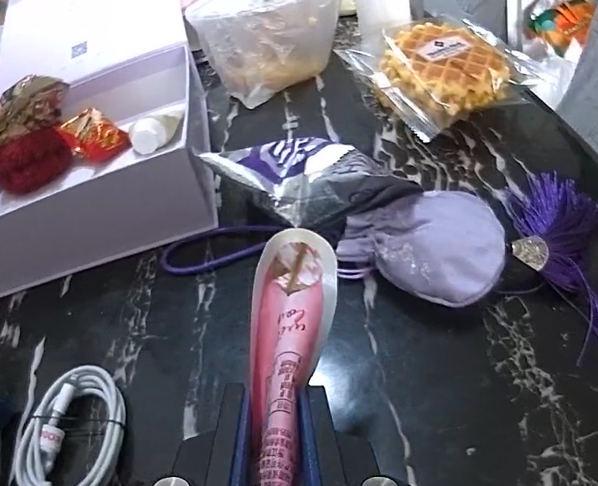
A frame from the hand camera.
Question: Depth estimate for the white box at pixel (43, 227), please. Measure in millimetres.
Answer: 254

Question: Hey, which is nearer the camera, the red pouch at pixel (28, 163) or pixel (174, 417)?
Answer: pixel (174, 417)

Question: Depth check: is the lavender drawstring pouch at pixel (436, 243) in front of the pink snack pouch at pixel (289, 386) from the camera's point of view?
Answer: no

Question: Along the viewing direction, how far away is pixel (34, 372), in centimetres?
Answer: 22.1

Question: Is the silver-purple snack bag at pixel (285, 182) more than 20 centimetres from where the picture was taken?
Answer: yes

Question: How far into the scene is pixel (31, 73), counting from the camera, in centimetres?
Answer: 41.5

